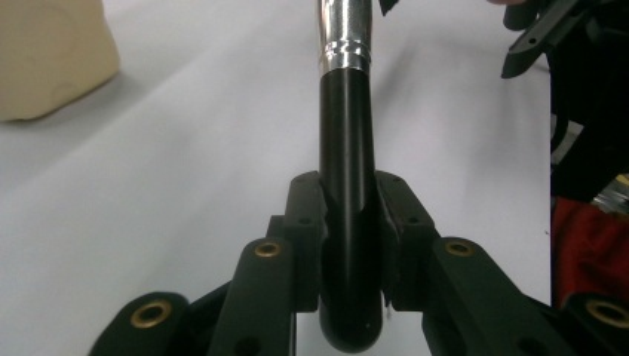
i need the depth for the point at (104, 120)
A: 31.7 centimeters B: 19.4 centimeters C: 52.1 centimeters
B
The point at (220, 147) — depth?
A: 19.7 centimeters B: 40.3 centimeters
A
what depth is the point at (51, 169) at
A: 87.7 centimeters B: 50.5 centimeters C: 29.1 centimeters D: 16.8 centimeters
D
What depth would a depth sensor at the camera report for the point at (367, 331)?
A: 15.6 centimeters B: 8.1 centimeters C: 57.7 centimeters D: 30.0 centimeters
B
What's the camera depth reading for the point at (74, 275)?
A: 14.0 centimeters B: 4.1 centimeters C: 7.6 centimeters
A
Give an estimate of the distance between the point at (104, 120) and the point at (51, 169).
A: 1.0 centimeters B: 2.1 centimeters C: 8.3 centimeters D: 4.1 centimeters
D
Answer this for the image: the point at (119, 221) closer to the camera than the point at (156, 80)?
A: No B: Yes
B
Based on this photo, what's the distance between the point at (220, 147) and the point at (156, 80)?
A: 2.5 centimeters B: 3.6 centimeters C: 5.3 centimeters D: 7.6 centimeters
D
